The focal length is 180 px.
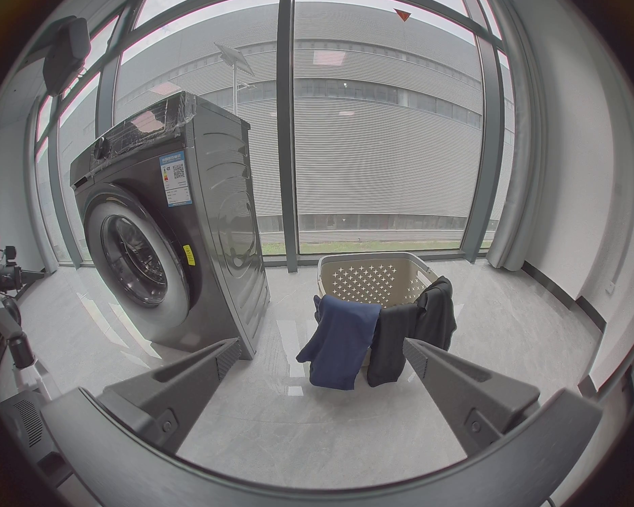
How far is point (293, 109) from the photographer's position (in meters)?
0.832

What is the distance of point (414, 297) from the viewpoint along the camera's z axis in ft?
1.980

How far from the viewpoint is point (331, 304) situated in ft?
1.329

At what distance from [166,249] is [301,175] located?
0.886 m

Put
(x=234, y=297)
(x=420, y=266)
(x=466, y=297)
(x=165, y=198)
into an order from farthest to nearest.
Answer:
(x=466, y=297) → (x=420, y=266) → (x=234, y=297) → (x=165, y=198)

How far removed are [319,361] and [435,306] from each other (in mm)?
346

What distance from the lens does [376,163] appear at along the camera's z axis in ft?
3.292

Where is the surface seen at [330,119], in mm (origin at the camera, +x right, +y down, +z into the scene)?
(77, -780, 873)

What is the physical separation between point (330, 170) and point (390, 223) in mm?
564

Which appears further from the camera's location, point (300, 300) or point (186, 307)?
point (300, 300)

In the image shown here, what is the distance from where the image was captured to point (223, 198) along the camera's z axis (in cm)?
42.5

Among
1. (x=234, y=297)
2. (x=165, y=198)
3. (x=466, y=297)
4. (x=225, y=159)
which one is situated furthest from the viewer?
(x=466, y=297)

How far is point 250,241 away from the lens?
638mm

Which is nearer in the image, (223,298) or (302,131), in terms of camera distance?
(223,298)

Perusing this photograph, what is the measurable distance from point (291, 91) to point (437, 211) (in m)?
1.272

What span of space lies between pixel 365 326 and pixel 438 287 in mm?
242

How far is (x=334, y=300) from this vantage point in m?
0.412

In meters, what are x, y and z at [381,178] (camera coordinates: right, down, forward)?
(0.422, -0.484, 1.050)

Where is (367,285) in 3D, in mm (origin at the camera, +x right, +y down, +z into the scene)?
(202, 129, 689)

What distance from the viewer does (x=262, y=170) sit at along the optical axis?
0.969 m

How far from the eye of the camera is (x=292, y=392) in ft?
1.637

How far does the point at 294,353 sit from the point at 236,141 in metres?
0.790
